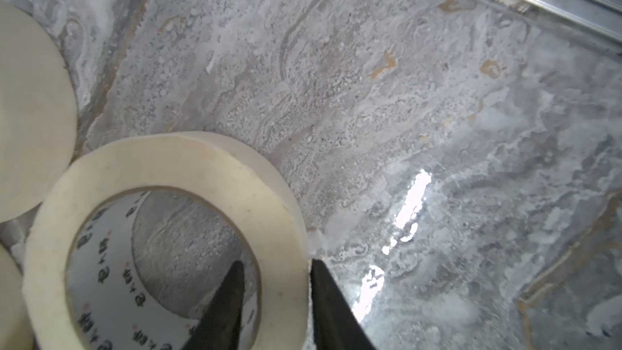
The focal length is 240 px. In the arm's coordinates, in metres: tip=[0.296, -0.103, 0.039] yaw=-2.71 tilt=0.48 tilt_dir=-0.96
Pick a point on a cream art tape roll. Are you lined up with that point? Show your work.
Cream art tape roll: at (15, 110)
Where the gripper would land: (281, 275)
Gap right in the picture ≈ -0.117 m
Gap up in the picture ≈ 0.062 m
Picture right, in the arm's axes = (cos(yaw), sin(yaw)) = (cos(-2.71), sin(-2.71)) = (-0.908, -0.418)
Picture up, in the arm's axes = (-sin(yaw), cos(yaw)) = (0.418, -0.908)
Move = gap right × picture right + gap up × picture up = -0.117 × (-0.908, -0.418) + 0.062 × (0.418, -0.908) = (0.132, -0.007) m
Goal = tip + move = (0.296, -0.103) + (0.132, -0.007) = (0.428, -0.110) m
Length of the move = √(0.132² + (-0.007)²) = 0.132 m
Lined up (within 0.02 m)? 0.132 ≥ 0.02, so no
